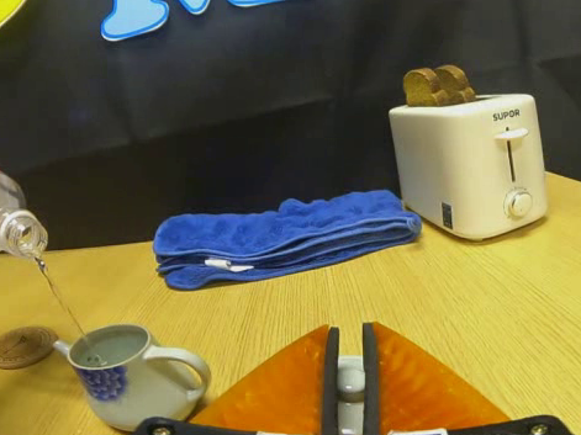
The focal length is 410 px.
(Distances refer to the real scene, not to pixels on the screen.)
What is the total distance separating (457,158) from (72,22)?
2.187 ft

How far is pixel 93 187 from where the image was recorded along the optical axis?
2.101 ft

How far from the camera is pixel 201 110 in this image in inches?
23.41

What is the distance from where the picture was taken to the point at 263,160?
24.61 inches

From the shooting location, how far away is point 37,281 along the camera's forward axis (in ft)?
1.76

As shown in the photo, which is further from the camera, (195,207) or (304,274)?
(195,207)

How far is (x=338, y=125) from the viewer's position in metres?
0.61

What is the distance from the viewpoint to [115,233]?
0.67 metres

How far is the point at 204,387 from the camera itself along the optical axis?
0.737 feet

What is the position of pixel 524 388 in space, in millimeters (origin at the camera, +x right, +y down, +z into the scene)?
(128, 120, 180)

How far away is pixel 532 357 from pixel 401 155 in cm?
39.9

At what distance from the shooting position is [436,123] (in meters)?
0.39

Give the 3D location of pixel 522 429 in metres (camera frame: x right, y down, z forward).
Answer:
(0.048, 0.057, 0.065)

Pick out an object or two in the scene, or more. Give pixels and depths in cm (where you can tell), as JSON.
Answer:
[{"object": "blue towel", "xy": [283, 237], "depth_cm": 48.4}, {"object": "toaster", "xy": [470, 163], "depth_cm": 36.5}, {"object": "teapot lid", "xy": [350, 380]}]

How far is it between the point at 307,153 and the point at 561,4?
54.7cm

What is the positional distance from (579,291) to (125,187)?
0.66 m

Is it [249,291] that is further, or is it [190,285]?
[190,285]

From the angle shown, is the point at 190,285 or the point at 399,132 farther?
the point at 399,132
